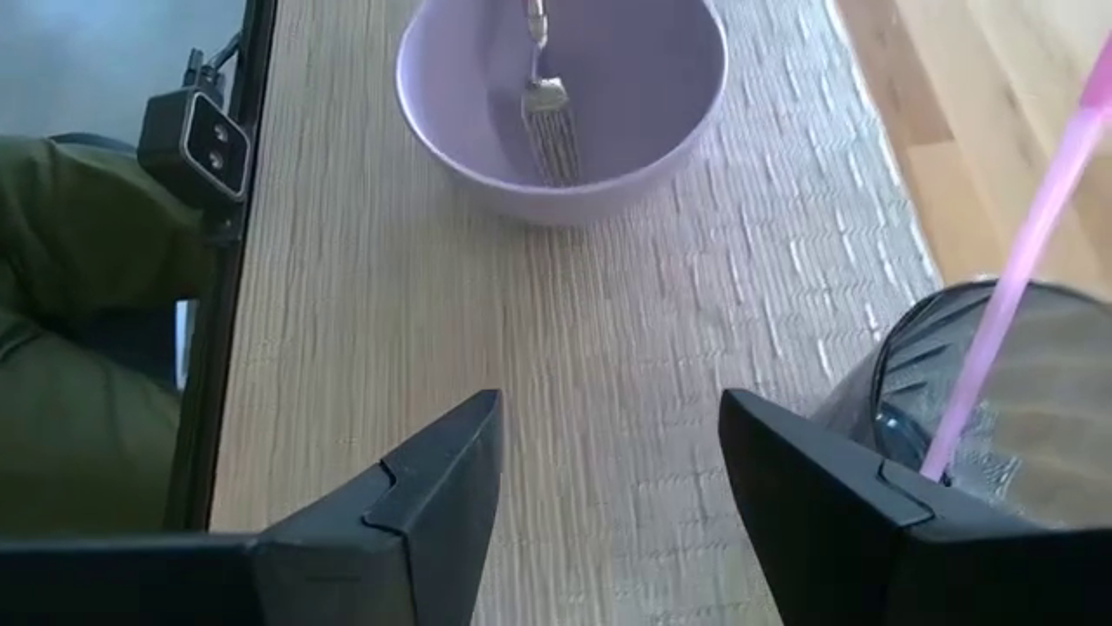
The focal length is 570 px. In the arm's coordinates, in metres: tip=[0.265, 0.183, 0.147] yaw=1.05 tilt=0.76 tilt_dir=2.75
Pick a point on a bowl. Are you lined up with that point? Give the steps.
Bowl: pixel (636, 108)
Spot straight below the gripper: (628, 488)
Error right in the picture ≈ 0.012 m
Error up in the picture ≈ 0.189 m
Picture right, in the arm's axes = (cos(yaw), sin(yaw)) = (cos(1.05), sin(1.05)) = (0.498, 0.867)
Picture up, in the arm's axes = (-sin(yaw), cos(yaw)) = (-0.867, 0.498)
Move = error right × picture right + error up × picture up = 0.012 × (0.498, 0.867) + 0.189 × (-0.867, 0.498) = (-0.158, 0.105) m
New position = tip + move = (0.265, 0.183) + (-0.158, 0.105) = (0.107, 0.288) m
Distance to move = √((-0.158)² + 0.105²) = 0.190 m
Lined up (within 0.02 m)? 0.190 ≥ 0.02, so no
